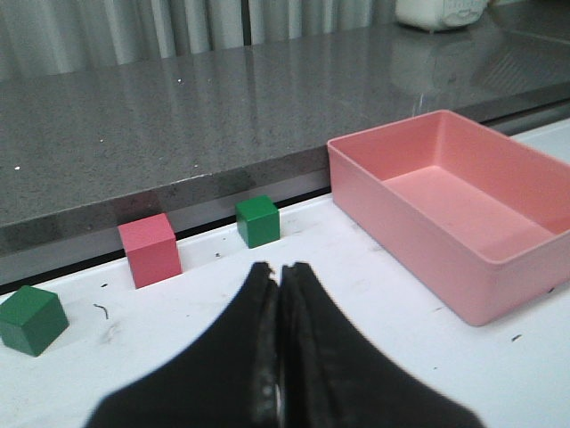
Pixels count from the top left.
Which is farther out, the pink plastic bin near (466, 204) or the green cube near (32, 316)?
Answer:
the pink plastic bin
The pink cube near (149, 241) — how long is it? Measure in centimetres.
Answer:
8.1 cm
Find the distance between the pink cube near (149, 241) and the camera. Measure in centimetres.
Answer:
53.3 cm
